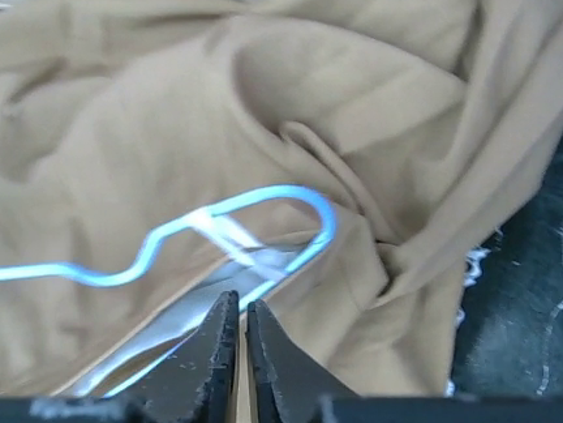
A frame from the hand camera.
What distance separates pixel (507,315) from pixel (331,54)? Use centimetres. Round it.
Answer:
16 centimetres.
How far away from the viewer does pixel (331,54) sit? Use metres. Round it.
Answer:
0.28 metres.
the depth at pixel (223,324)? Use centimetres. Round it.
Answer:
12 centimetres.
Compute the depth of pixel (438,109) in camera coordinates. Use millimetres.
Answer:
270 millimetres.
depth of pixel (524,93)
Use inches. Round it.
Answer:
10 inches.
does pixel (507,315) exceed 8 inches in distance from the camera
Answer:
Yep.
